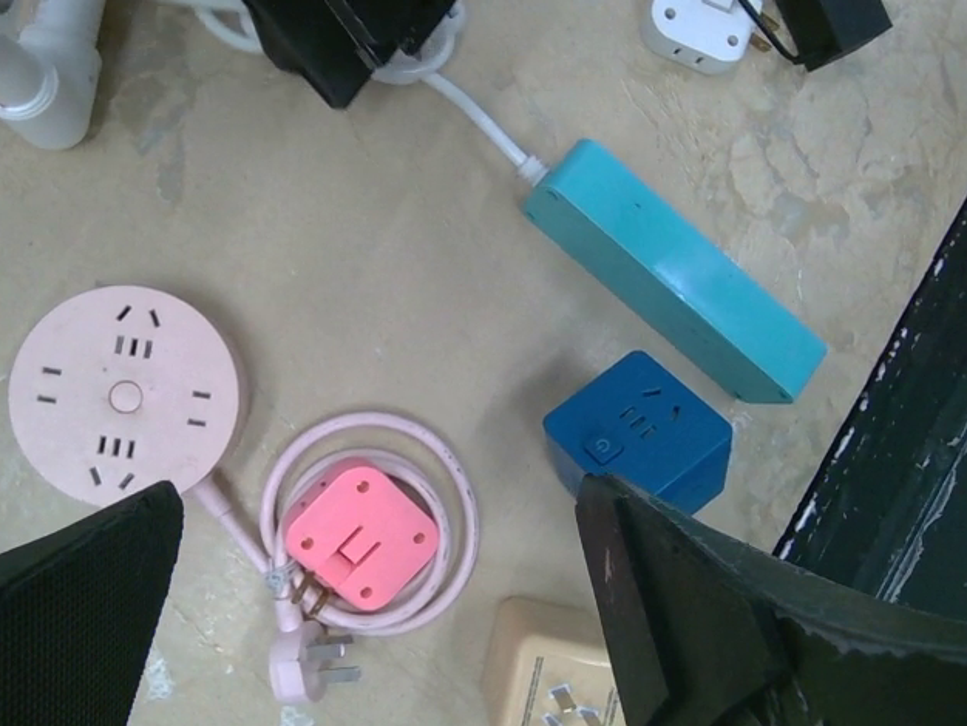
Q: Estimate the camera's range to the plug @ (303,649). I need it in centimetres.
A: 30.1
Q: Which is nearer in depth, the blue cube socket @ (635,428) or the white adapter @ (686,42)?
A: blue cube socket
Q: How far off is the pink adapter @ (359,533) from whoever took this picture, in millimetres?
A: 307
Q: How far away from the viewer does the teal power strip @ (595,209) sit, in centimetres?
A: 29.3
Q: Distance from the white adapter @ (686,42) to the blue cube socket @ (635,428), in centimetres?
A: 20.7
